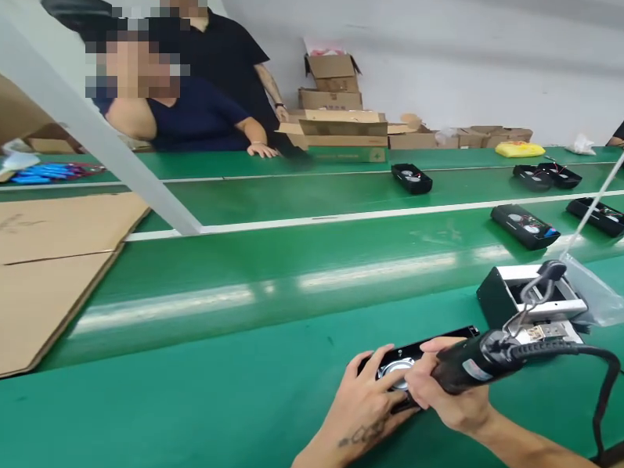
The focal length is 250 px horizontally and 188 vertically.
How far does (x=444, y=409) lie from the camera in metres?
0.175

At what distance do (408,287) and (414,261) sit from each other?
0.116m

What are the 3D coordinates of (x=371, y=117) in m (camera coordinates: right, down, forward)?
(0.272, -0.739, 1.226)

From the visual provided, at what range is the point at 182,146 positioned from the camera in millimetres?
1599

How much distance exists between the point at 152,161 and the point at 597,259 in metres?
1.971

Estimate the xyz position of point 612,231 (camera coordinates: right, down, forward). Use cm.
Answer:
(96.1, -2.8, 50.3)

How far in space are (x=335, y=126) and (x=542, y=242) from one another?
3.143 feet

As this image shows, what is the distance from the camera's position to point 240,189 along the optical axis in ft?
4.072

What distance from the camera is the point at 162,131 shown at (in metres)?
1.644

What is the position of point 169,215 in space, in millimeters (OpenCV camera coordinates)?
(-320, -57, 847)

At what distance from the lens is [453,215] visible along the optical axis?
0.692 m

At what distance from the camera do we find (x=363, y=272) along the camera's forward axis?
2.032 feet

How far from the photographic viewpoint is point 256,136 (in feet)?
4.922

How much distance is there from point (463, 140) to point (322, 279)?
301.2 centimetres

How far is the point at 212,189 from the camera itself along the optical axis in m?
1.286

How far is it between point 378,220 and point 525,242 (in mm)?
463

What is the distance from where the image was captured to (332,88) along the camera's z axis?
7.926 feet
